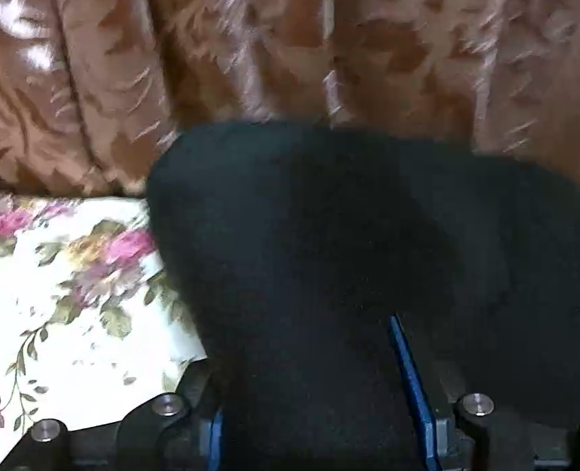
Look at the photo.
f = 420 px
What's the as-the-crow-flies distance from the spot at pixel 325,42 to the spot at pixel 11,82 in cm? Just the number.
20.2

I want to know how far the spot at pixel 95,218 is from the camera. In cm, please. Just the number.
26.6

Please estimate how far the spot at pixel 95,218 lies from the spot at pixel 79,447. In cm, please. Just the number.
22.0

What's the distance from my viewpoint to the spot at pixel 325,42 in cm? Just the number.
23.7

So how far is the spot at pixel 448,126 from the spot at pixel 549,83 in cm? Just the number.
9.5

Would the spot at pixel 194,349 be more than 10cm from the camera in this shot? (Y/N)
Y.

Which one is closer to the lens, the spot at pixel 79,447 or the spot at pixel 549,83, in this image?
spot at pixel 79,447

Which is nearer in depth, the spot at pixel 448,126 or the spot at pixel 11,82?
spot at pixel 11,82

